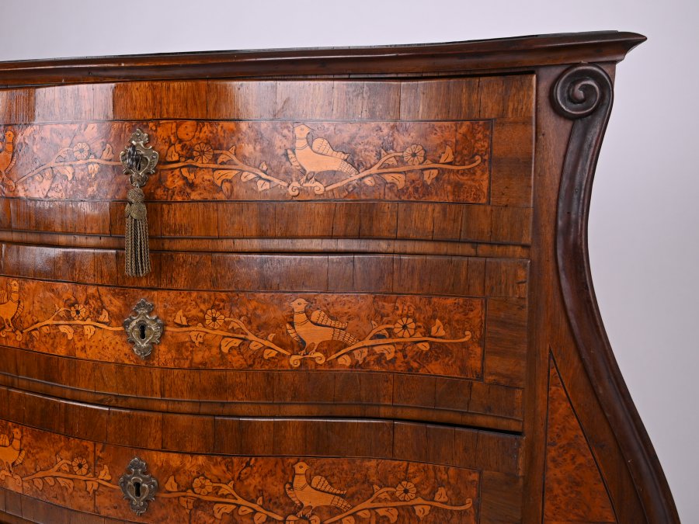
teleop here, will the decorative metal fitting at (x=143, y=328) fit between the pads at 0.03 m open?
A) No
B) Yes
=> A
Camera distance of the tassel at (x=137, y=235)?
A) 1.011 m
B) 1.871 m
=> A
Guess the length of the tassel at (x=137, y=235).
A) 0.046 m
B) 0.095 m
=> B
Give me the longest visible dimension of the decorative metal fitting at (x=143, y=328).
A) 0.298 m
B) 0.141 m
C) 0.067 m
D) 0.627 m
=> C
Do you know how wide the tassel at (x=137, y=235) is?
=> 0.023 m
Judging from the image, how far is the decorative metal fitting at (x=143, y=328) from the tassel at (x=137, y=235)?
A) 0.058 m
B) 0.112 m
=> B
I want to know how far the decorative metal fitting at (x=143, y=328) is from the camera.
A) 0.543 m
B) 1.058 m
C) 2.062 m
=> B
